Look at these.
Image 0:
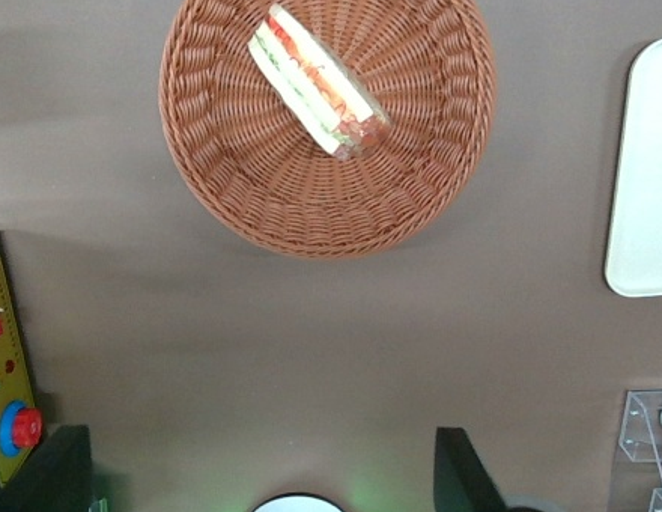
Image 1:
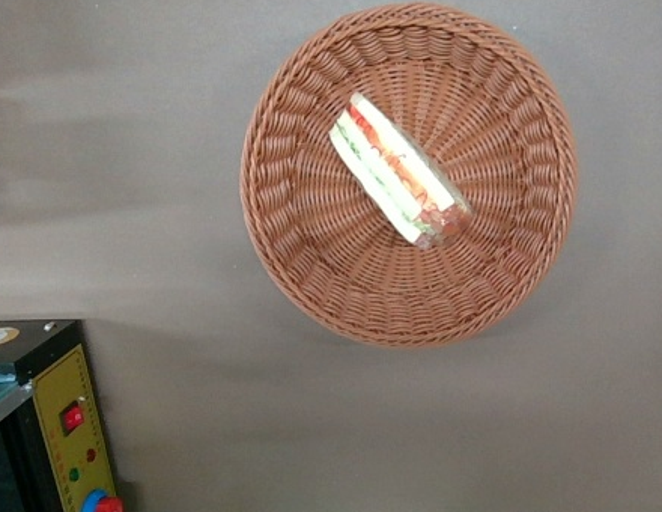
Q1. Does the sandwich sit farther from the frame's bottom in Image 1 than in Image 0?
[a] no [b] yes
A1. a

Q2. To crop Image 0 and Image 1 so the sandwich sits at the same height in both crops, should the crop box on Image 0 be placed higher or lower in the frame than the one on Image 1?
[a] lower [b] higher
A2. b

